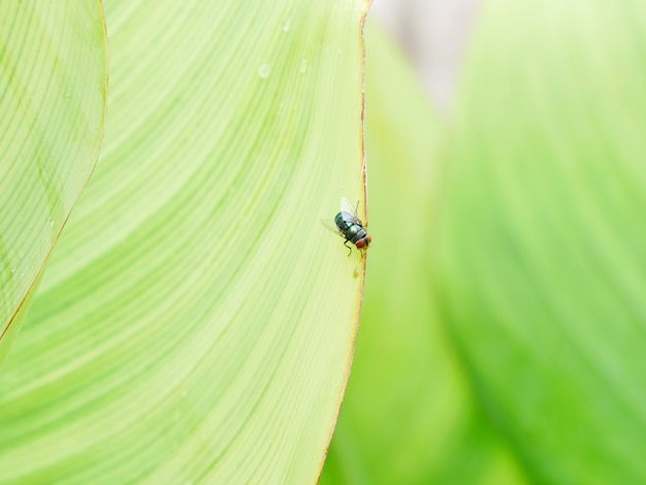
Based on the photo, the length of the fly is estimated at 1.1 centimetres.
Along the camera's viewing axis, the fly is 21.3 centimetres out.
